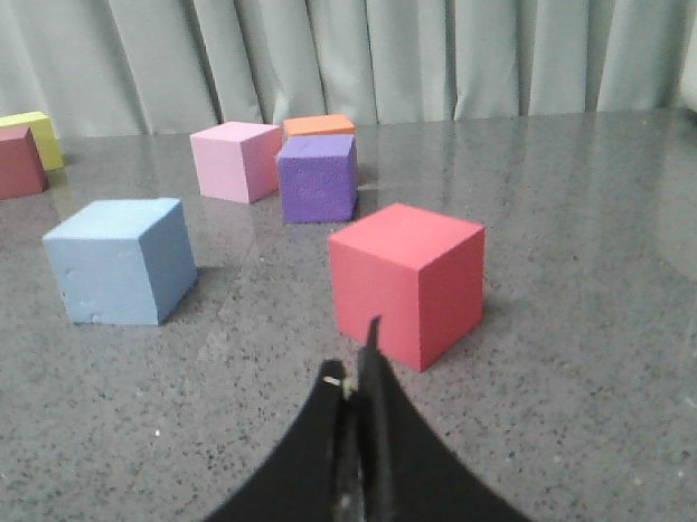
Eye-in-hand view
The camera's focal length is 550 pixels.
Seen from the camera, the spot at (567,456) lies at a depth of 0.233 m.
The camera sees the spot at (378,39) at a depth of 0.703 m.
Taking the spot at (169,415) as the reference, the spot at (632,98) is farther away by 0.447 m.
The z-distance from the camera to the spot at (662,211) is 0.442 m.
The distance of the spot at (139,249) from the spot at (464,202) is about 0.282 m.
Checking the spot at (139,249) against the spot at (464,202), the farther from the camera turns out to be the spot at (464,202).
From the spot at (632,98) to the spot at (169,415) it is 0.700 m.
